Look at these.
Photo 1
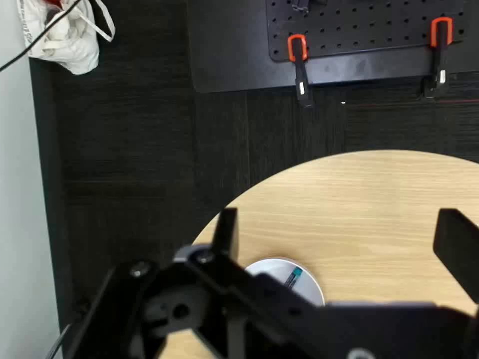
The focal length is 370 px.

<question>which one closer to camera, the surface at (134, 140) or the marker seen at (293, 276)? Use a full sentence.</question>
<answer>Between the surface at (134, 140) and the marker seen at (293, 276), the one closer to the camera is the marker seen at (293, 276).</answer>
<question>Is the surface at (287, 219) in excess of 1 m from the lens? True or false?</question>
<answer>false</answer>
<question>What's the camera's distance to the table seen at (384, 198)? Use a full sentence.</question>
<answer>Along the camera's viewing axis, the table seen at (384, 198) is 0.63 m out.</answer>
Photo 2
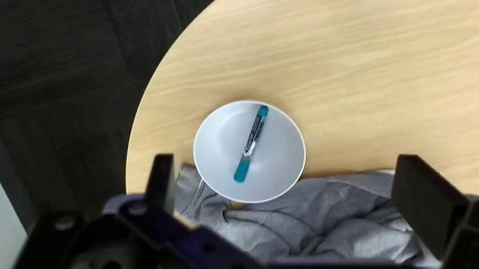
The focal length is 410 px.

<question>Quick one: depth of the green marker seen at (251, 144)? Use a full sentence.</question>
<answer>The green marker seen at (251, 144) lies at roughly 0.68 m from the camera.</answer>
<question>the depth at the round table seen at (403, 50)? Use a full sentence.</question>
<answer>Seen from the camera, the round table seen at (403, 50) lies at a depth of 0.61 m.</answer>
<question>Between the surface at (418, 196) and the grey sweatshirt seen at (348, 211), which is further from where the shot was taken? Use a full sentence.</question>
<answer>Of the two, the grey sweatshirt seen at (348, 211) and the surface at (418, 196), the farther is the grey sweatshirt seen at (348, 211).</answer>
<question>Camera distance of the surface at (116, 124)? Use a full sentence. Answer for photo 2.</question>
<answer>The depth at the surface at (116, 124) is 1.47 m.</answer>
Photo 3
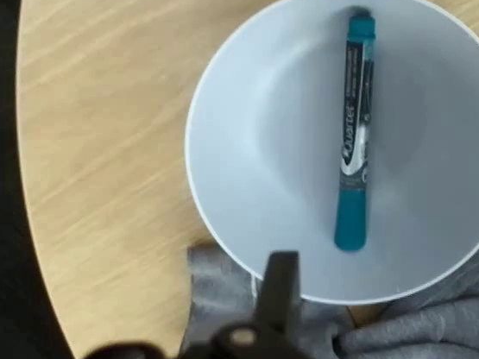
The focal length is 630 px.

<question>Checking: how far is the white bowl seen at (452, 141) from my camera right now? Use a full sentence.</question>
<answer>From where the picture was taken, the white bowl seen at (452, 141) is about 0.35 m away.</answer>
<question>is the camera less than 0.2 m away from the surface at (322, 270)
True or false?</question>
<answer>false</answer>
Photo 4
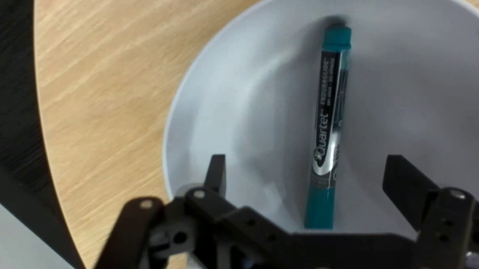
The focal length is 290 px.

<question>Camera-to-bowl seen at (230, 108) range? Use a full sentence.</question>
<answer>From the look of it, the bowl seen at (230, 108) is 0.18 m from the camera.</answer>
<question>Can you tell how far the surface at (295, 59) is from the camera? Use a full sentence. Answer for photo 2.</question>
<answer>From where the picture was taken, the surface at (295, 59) is about 0.63 m away.</answer>
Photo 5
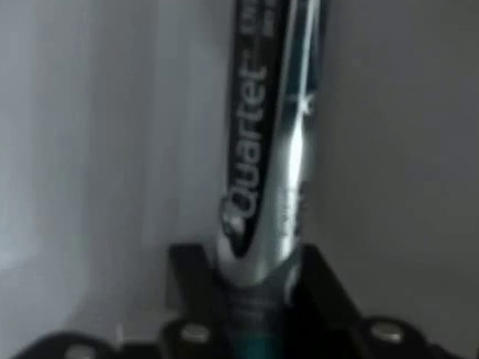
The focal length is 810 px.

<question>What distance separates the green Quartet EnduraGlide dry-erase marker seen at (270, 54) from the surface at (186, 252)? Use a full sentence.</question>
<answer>The Euclidean distance from the green Quartet EnduraGlide dry-erase marker seen at (270, 54) to the surface at (186, 252) measures 0.04 m.</answer>
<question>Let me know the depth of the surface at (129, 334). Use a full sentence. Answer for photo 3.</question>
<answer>The camera's distance to the surface at (129, 334) comes out to 0.44 m.</answer>
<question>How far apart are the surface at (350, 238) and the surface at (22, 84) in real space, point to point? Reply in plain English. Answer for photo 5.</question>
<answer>Straight-line distance, the surface at (350, 238) to the surface at (22, 84): 0.08 m.</answer>
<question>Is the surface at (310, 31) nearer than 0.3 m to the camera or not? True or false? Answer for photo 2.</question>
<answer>false</answer>
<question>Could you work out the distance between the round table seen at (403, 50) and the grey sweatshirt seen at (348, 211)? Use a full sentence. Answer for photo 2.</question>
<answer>The real-world distance between the round table seen at (403, 50) and the grey sweatshirt seen at (348, 211) is approximately 0.27 m.</answer>
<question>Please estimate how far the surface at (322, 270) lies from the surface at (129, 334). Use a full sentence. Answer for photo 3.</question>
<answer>Between the surface at (322, 270) and the surface at (129, 334), the distance is 0.16 m.</answer>
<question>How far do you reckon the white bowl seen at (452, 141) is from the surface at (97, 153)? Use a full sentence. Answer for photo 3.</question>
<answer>Measured point to point, the white bowl seen at (452, 141) and the surface at (97, 153) are 0.21 m apart.</answer>
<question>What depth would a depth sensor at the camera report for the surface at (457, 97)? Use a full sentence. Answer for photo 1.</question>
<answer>Looking through the camera, the surface at (457, 97) is about 1.21 m away.</answer>
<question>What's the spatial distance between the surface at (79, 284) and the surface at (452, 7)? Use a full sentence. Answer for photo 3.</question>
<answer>The real-world distance between the surface at (79, 284) and the surface at (452, 7) is approximately 0.29 m.</answer>
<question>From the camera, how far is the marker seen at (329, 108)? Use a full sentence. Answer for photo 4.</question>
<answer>The image puts the marker seen at (329, 108) at a depth of 0.17 m.</answer>
